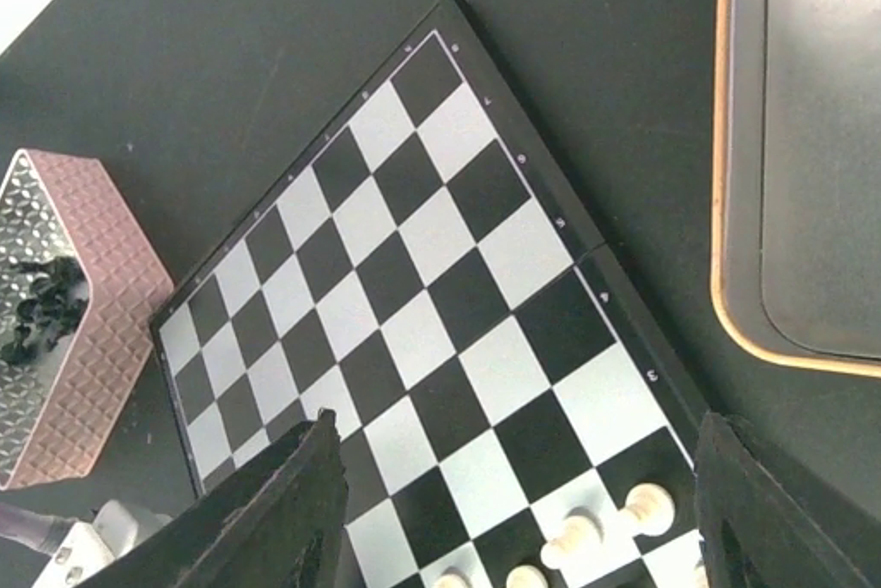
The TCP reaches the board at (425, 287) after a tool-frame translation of 38 millimetres left, 79 millimetres down and 174 millimetres forward.
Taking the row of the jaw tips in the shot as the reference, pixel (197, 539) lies below it.
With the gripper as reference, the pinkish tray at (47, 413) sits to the left.
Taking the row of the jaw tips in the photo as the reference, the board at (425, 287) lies above it.
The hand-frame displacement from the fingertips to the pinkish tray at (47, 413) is 286 millimetres left, 213 millimetres down and 240 millimetres forward.
